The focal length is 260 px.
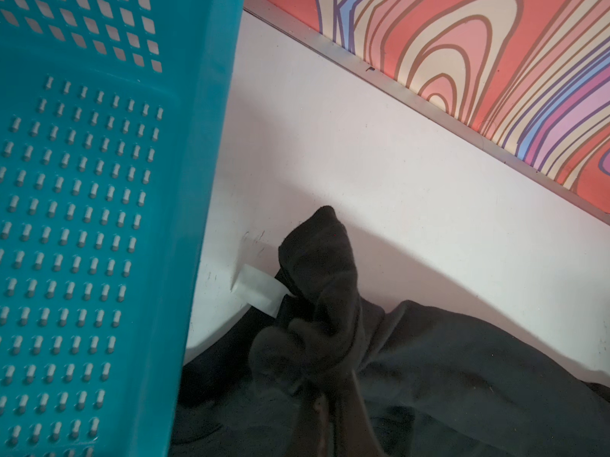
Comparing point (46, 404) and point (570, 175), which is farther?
point (570, 175)

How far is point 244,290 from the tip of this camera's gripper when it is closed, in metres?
0.119

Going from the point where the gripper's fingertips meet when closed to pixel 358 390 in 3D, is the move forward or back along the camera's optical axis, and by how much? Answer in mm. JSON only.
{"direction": "back", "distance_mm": 20}

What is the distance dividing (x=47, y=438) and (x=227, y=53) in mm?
227

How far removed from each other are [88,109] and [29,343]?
0.142 metres

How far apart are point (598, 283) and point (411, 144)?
0.385m

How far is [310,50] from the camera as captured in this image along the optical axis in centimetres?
24.5

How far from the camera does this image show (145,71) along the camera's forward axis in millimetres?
186

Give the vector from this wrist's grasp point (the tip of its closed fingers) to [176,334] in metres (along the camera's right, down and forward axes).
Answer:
(-0.052, -0.014, 0.001)

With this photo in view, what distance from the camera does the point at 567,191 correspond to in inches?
15.06

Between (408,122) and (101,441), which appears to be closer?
(101,441)

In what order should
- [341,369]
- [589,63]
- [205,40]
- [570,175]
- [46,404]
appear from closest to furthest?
[341,369] < [205,40] < [46,404] < [589,63] < [570,175]

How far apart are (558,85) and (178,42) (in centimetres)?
35.7

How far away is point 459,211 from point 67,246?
13.78 inches

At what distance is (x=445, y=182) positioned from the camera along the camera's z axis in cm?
28.3

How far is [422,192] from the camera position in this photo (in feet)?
0.893

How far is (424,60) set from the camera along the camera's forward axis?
0.266 metres

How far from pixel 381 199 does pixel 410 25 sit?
0.159m

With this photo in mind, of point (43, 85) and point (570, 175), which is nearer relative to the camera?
point (43, 85)

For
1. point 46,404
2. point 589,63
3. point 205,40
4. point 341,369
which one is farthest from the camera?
point 589,63

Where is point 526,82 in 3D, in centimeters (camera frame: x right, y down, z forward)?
(23.9, -14.7, 25.5)

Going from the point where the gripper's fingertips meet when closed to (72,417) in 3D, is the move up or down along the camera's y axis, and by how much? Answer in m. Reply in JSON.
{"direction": "down", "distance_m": 0.058}

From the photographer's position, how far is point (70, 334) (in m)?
0.172

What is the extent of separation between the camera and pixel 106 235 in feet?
0.599

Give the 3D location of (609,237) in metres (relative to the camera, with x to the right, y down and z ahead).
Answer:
(0.500, 0.014, 0.382)

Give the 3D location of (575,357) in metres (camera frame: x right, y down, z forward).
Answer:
(0.374, 0.166, 0.326)

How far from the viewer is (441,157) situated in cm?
28.5
